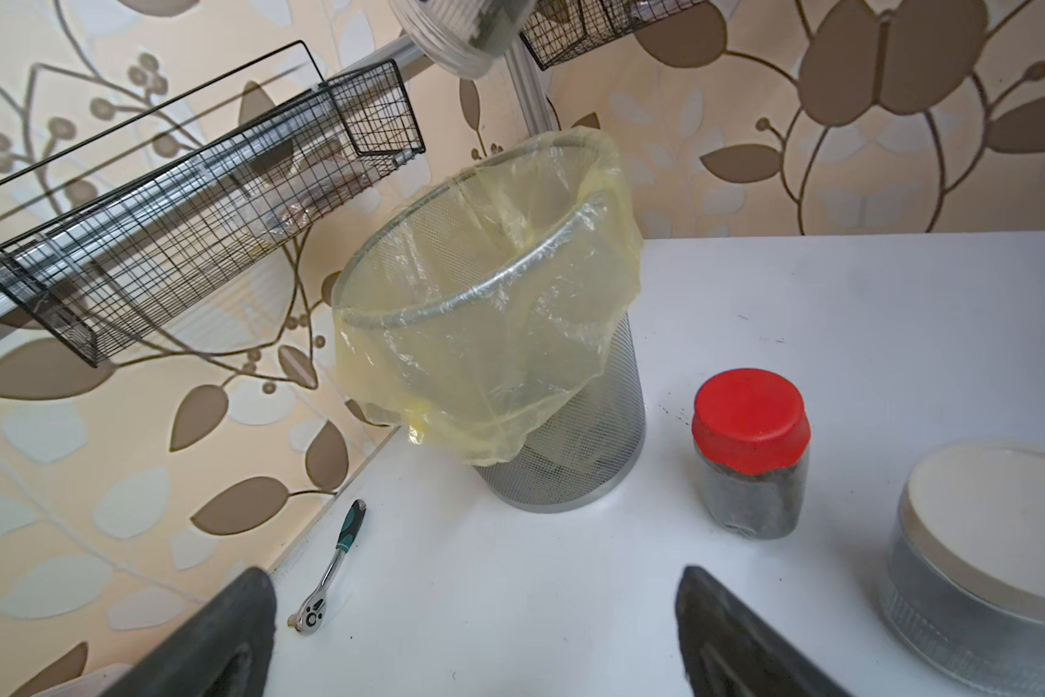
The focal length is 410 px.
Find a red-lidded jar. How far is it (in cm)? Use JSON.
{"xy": [749, 425], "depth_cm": 27.1}
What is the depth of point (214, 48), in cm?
46.0
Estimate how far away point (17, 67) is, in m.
0.38
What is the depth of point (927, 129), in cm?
47.0
